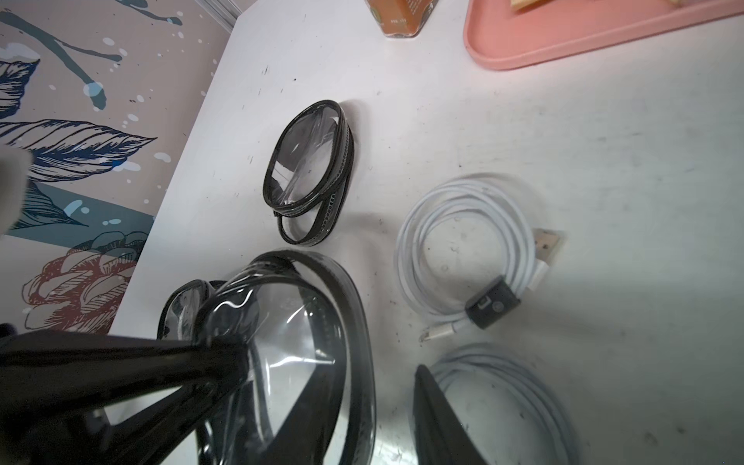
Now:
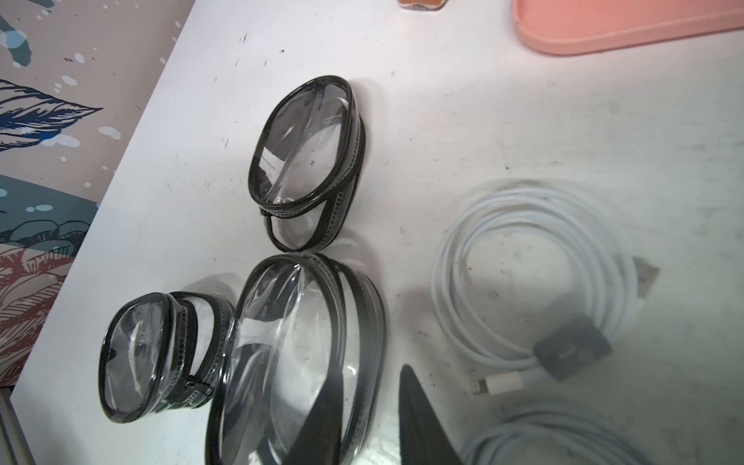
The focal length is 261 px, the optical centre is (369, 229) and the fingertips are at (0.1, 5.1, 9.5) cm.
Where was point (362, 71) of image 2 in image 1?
[354, 93]
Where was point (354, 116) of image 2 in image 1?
[343, 131]
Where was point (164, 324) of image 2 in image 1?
[202, 303]
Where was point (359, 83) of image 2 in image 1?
[351, 103]
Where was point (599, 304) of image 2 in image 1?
[510, 267]
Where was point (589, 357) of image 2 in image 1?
[501, 307]
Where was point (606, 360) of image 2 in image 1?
[517, 310]
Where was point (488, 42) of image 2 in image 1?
[451, 61]
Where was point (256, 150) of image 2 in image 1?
[270, 164]
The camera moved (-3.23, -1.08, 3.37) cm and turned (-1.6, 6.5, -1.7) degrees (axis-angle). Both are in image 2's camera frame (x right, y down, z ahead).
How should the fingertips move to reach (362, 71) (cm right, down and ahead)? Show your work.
In image 1: (354, 93)
Lens distortion: small
Without the rotation = (354, 93) rotated by (1.6, -6.5, 1.7) degrees = (328, 81)
Parallax in x = 328 − 362 = -34 px
Pixels from centre = 328 − 369 = -41 px
Depth = (focal length × move right − pixels from centre × move ahead) / parallax = (261 × (-3.23) − (-41) × 3.37) / (-34) = (-843.03 − (-138.17)) / (-34) = -704.86 / (-34) = 20.7 cm
Right of the camera ≈ -0.5 cm
Down from the camera ≈ -11.7 cm
From the fingertips = (right, down, depth) − fingertips = (-0.5, -11.7, 20.7) − (0.1, 5.1, 9.5) = (-0.6, -16.8, 11.2) cm
Between the fingers? no
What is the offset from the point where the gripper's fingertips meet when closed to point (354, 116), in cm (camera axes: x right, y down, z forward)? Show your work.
In image 1: (343, 131)
Lens distortion: small
Without the rotation = (343, 131) rotated by (1.6, -6.5, 1.7) degrees = (315, 120)
Parallax in x = 315 − 354 = -39 px
Pixels from centre = 315 − 369 = -54 px
Depth = (focal length × move right − pixels from centre × move ahead) / parallax = (261 × (-3.23) − (-54) × 3.37) / (-39) = (-843.03 − (-181.98)) / (-39) = -661.05 / (-39) = 16.9 cm
Right of the camera ≈ -1.0 cm
Down from the camera ≈ -6.8 cm
From the fingertips = (right, down, depth) − fingertips = (-1.0, -6.8, 16.9) − (0.1, 5.1, 9.5) = (-1.1, -11.9, 7.4) cm
Between the fingers? no
